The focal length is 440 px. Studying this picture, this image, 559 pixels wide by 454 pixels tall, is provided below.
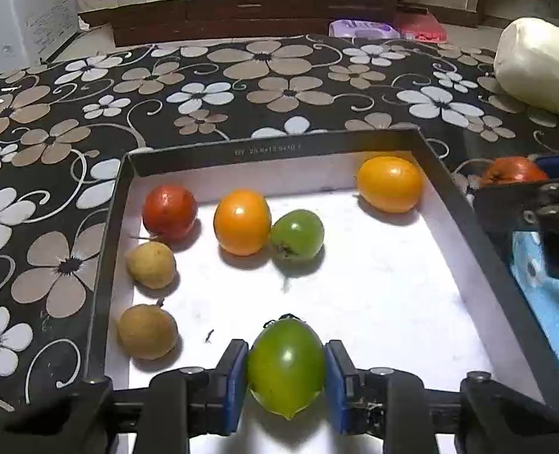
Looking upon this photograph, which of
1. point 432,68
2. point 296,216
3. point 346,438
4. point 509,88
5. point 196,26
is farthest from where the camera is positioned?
point 196,26

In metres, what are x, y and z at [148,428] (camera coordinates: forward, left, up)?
(0.076, 0.025, -0.038)

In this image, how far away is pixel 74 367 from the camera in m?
0.190

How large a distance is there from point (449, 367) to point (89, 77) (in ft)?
1.406

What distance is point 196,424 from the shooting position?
101 millimetres

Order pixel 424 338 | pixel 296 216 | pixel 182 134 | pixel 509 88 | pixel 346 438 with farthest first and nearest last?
1. pixel 509 88
2. pixel 182 134
3. pixel 296 216
4. pixel 424 338
5. pixel 346 438

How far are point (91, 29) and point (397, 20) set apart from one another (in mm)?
1469

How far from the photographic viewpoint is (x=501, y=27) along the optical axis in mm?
2022

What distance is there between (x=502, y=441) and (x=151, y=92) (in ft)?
1.289

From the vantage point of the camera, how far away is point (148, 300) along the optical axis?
21.5 cm

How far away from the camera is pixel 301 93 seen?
14.81 inches

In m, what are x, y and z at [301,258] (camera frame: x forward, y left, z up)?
(0.219, -0.011, -0.016)

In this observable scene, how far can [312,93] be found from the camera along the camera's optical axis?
376mm

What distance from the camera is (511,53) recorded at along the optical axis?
13.54 inches

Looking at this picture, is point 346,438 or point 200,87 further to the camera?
point 200,87

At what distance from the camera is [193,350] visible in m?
0.195

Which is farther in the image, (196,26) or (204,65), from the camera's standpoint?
(196,26)

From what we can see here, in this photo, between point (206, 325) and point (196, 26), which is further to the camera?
point (196, 26)

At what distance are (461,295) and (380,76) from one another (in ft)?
0.867

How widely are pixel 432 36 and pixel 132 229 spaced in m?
1.810

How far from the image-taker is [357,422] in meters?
0.102

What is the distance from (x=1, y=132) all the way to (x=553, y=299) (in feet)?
1.505

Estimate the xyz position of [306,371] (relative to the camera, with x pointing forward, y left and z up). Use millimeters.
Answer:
(140, -9, -48)
